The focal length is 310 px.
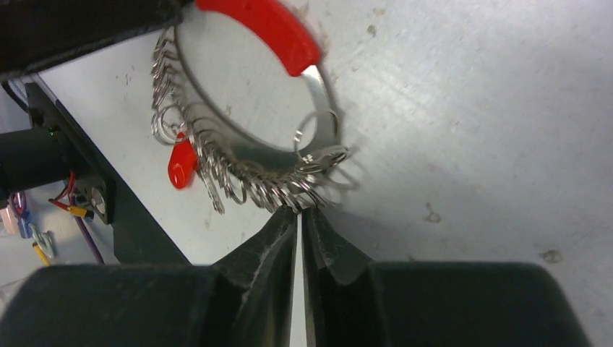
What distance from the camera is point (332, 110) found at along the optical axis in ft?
0.427

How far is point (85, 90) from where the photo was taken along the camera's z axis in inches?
11.42

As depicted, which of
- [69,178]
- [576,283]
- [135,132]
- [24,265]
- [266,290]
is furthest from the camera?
[24,265]

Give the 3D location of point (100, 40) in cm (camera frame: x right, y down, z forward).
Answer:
(-8.9, -5.8, 13.5)

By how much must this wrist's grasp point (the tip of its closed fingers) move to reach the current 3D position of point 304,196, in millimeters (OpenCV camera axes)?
(3, -7, 2)

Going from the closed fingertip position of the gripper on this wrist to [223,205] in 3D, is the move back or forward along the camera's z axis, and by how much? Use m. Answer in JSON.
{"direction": "forward", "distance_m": 0.053}

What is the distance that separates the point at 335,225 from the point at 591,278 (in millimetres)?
91

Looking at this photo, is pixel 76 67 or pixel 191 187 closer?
pixel 191 187

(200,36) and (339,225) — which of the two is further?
(200,36)

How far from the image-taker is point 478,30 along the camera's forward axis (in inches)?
3.59

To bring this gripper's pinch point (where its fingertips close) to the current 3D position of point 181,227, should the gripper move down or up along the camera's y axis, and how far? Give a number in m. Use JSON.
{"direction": "down", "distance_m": 0.025}

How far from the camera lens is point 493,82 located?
93mm

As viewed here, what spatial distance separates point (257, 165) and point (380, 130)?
0.242 ft

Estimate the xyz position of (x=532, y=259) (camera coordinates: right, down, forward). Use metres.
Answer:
(0.074, 0.028, 0.100)

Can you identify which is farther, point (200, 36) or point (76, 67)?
point (76, 67)

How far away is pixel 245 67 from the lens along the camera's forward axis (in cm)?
15.3

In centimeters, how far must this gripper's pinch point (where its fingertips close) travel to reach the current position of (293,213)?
1.7

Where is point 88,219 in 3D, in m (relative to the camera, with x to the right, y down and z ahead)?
(-0.285, 0.061, 0.410)

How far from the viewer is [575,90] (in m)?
0.082

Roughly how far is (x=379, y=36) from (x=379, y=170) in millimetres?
49

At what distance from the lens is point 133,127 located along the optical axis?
25.2 cm

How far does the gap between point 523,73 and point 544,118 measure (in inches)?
0.55

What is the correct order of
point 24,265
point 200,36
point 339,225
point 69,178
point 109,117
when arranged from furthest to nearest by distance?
point 24,265, point 69,178, point 109,117, point 200,36, point 339,225

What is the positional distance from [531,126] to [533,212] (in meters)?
0.027

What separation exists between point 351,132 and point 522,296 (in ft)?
0.329

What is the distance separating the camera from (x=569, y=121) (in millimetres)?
84

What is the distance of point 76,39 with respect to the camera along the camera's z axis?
13.1cm
